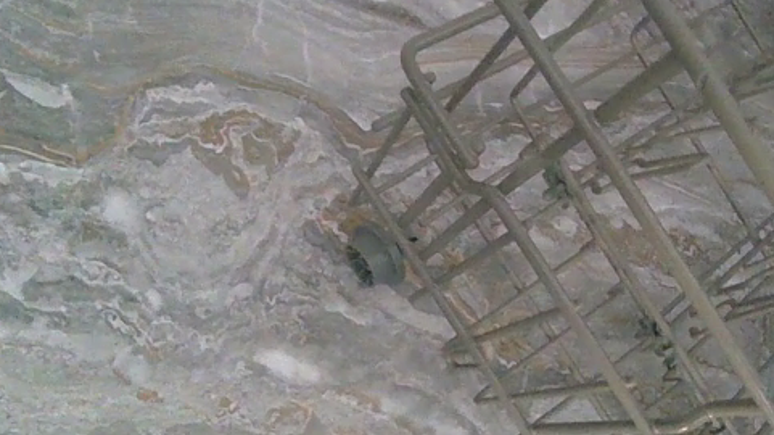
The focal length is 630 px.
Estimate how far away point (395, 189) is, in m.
0.36
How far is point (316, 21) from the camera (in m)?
0.37
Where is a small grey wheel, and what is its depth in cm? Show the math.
Pixel: (374, 255)
Endpoints: (359, 226), (388, 284)
Apparent span = √((388 - 359)² + (284 - 226)²) = 65 px
Actual span ≈ 3.2 cm
Depth = focal length × actual span / apparent span = 630 × 3.2 / 65 = 31.0 cm
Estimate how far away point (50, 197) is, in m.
0.29
